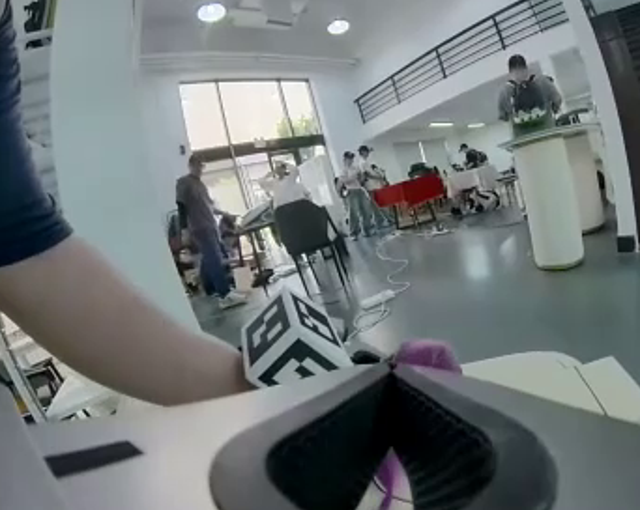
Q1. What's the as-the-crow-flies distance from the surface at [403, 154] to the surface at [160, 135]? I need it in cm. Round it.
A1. 584

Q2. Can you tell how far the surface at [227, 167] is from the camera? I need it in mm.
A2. 6318

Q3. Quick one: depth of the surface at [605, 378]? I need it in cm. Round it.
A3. 20

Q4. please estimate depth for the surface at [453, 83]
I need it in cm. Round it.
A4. 481

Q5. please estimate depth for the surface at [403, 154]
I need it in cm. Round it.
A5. 716

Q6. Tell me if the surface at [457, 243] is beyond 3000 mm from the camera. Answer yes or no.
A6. no

